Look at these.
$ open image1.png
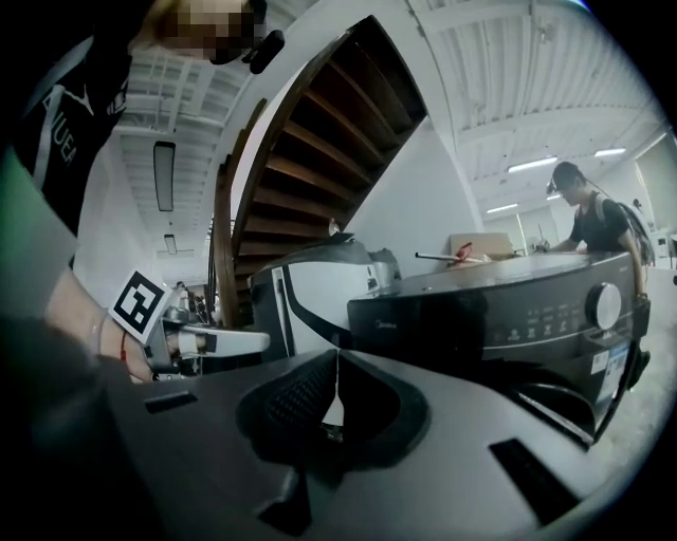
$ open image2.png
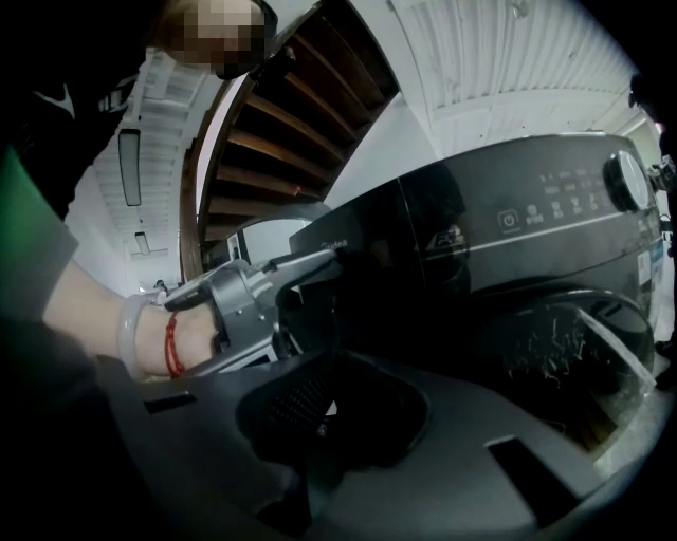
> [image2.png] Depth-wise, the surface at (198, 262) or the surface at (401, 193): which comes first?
The surface at (401, 193), by the look of it.
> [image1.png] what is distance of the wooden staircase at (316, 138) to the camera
I'd say 1.05 m.
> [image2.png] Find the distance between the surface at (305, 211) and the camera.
Approximately 0.56 m.
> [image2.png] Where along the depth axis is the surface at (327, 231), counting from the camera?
The camera is 0.21 m from the surface at (327, 231).
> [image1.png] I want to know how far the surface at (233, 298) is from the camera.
Roughly 1.28 m from the viewpoint.
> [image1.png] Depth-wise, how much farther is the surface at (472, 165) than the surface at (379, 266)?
Something like 1.07 m.
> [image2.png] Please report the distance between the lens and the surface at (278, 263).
Somewhere near 0.15 m.
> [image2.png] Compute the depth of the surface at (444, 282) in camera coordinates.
It's roughly 0.13 m from the lens.
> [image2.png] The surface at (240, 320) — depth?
0.10 m from the camera.
